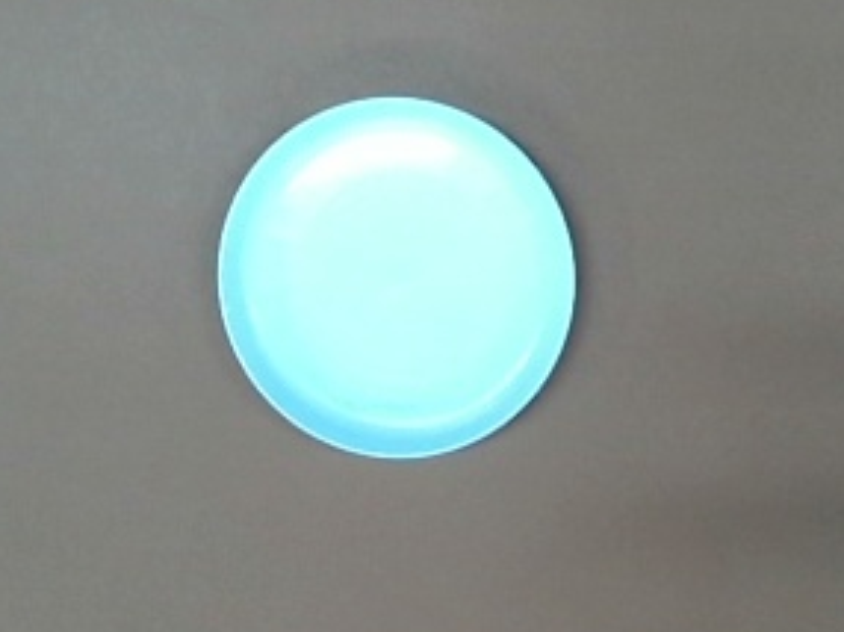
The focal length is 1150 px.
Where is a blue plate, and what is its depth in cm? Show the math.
Pixel: (396, 276)
Endpoints: (396, 98), (396, 459)
Span in pixels = 459 - 98 = 361 px
Physical span ≈ 18.5 cm
Depth = focal length × physical span / span in pixels = 1150 × 18.5 / 361 = 58.9 cm
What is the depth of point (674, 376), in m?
0.613
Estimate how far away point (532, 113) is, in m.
0.587
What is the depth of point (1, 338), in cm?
62.5
